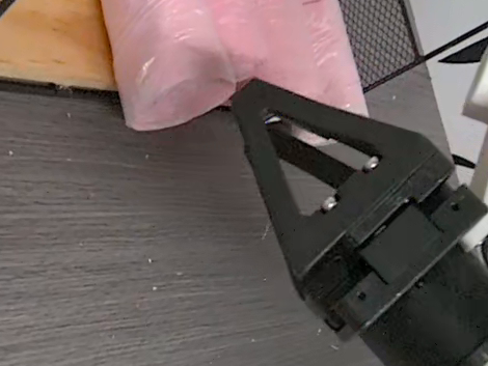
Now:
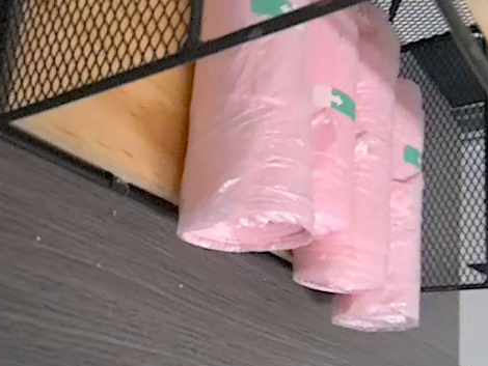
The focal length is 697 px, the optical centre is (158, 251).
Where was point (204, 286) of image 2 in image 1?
[167, 150]
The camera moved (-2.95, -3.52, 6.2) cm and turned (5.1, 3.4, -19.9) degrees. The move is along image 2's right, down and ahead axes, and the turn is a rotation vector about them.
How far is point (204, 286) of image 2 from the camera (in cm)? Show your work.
Match in image 1: (167, 150)
Lens distortion: small, but non-square pixels can throw off triangulation
Depth by eye ≈ 34.9 cm
